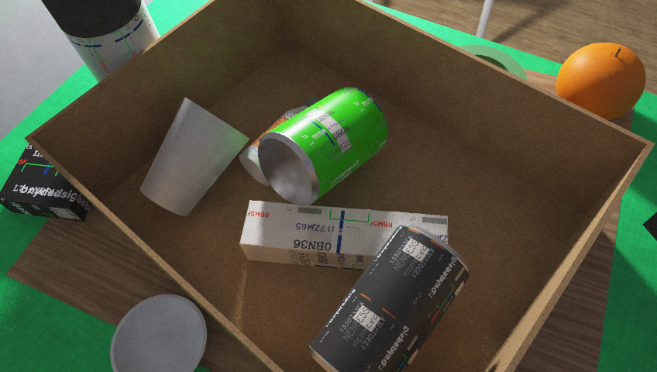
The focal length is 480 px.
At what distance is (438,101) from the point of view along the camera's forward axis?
48.4cm

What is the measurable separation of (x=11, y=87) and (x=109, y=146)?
1.068 ft

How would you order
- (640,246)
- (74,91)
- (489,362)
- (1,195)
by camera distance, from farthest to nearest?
(74,91) > (1,195) > (640,246) > (489,362)

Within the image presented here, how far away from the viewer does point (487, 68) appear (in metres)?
0.409

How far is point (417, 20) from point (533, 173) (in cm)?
26.3

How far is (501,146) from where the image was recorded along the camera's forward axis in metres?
0.468

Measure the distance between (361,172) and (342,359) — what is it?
22.1 centimetres

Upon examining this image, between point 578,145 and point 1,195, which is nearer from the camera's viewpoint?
point 578,145

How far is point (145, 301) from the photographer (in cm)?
42.4

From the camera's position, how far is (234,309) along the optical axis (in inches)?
17.06

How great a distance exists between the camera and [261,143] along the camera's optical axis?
0.422m

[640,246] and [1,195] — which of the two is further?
[1,195]

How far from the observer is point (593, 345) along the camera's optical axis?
401 millimetres

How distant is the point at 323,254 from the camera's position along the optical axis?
42.1 centimetres

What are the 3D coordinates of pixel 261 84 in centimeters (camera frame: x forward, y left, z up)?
(57.1, 8.0, 12.1)

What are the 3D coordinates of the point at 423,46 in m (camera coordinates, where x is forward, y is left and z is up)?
(0.443, -0.088, 0.129)

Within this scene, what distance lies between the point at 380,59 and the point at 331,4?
2.93 inches

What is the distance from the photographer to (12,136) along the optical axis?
0.558 metres

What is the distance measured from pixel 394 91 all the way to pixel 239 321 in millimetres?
286

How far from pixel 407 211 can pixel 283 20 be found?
275 millimetres

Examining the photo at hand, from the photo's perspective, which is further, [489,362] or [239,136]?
[239,136]

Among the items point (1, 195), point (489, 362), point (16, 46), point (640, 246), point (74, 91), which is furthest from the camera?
point (16, 46)

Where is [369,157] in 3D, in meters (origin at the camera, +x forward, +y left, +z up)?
(0.460, -0.039, 0.027)
